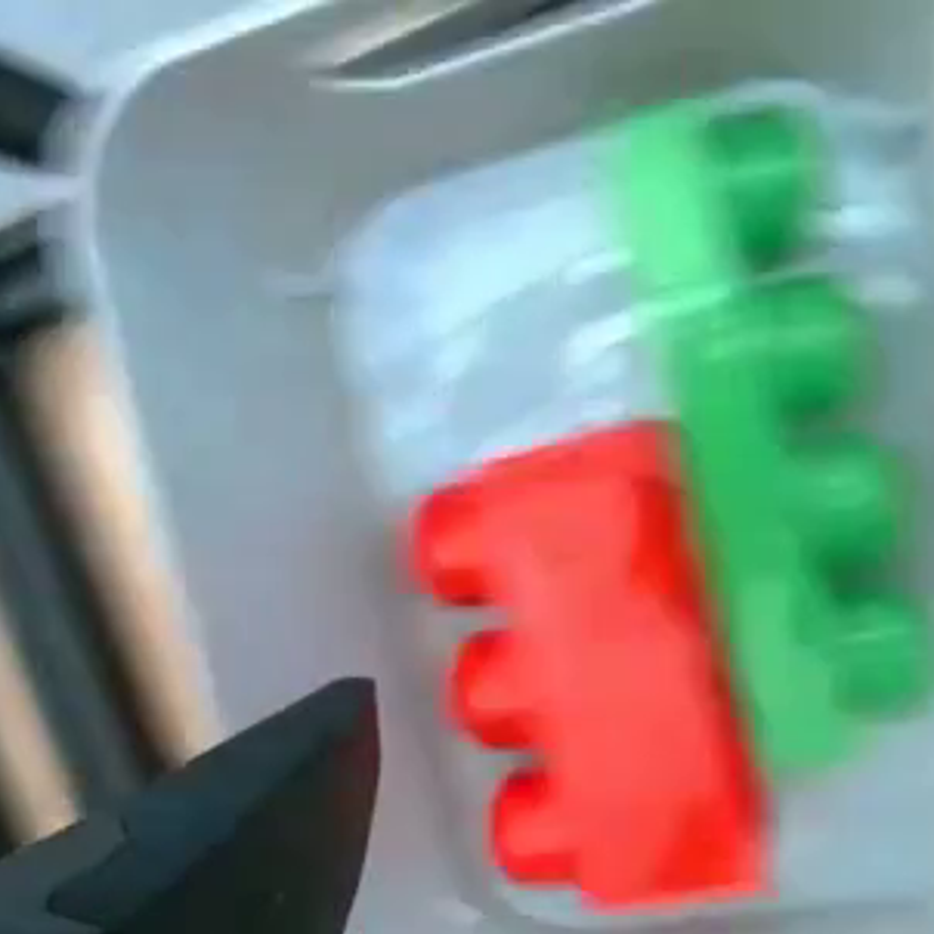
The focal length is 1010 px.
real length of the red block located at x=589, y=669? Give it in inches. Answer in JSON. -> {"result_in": 3.8}
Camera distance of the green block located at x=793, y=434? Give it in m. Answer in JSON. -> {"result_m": 0.185}
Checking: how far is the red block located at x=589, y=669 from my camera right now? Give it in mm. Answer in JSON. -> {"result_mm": 204}
